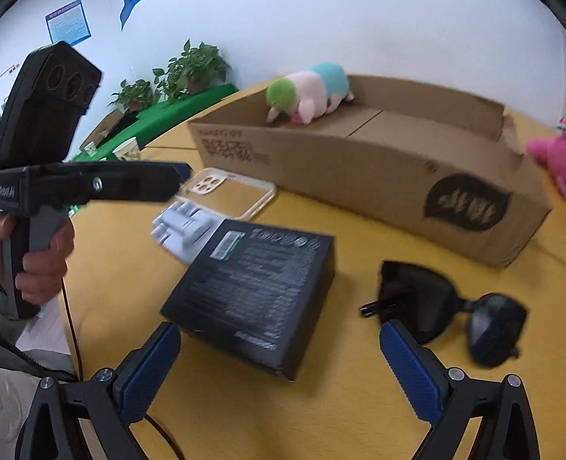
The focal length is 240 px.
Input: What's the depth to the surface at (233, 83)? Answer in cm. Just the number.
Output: 125.8
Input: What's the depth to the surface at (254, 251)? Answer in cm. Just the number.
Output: 17.4
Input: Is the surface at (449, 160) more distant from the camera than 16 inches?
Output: No.
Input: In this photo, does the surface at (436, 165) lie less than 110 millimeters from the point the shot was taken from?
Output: No.
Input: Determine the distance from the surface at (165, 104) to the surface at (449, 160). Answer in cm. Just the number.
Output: 174.8
